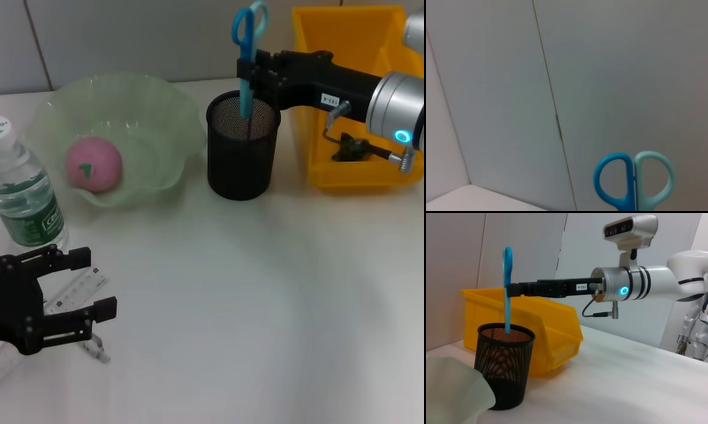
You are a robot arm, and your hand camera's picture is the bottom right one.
- length the holder @ x=505, y=367 please
Tell me briefly.
- The estimate for the length of the holder @ x=505, y=367 is 0.114 m.
- The holder @ x=505, y=367 width? Tell me briefly.
- The real width of the holder @ x=505, y=367 is roughly 0.076 m.
- How far does the camera sit from the holder @ x=505, y=367? Tell me briefly.
- The distance between the lens and the holder @ x=505, y=367 is 0.368 m.
